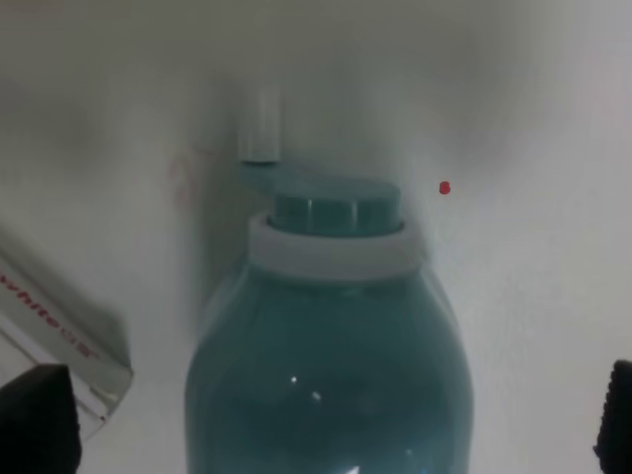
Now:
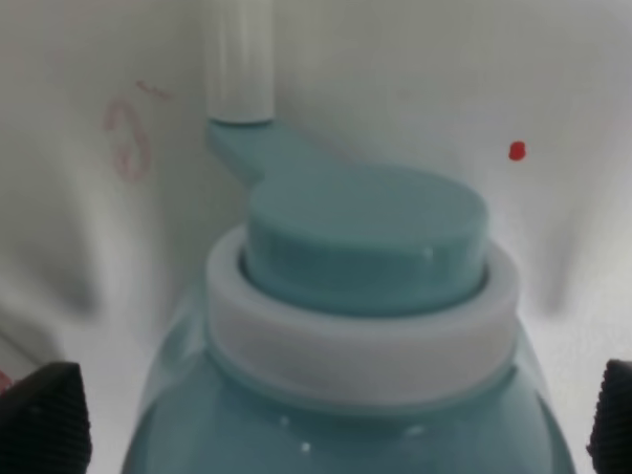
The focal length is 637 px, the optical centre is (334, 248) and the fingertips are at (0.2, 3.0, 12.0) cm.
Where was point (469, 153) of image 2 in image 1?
[412, 189]
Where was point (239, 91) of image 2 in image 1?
[260, 144]
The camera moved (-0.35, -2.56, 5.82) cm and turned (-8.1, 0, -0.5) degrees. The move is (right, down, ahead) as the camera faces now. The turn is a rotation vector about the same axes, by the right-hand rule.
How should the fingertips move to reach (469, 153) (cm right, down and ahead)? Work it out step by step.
Same point in image 1: (412, 189)
Lens distortion: small
With the camera's turn undone = (412, 189) rotated by (8.1, 0, 0.5) degrees = (415, 97)
Disparity in y = 97 - 153 = -56 px
Pixels from centre = 97 - 248 = -151 px
Depth = (focal length * move down - pixels from centre * move ahead) / disparity = (637 * (-2.56) - (-151) * 5.82) / (-56) = (-1630.72 - (-878.82)) / (-56) = -751.9 / (-56) = 13.4 cm
Right of the camera = (x - centre x) * depth / focal length = (469 - 334) * 13.4 / 637 = 2.8 cm
Down from the camera = (y - centre y) * depth / focal length = (153 - 248) * 13.4 / 637 = -2.0 cm
From the fingertips = (right, down, depth) - fingertips = (2.8, -2.0, 13.4) - (0.2, 3.0, 12.0) = (2.6, -5.0, 1.4) cm
Would the fingertips close on that exact spot? no
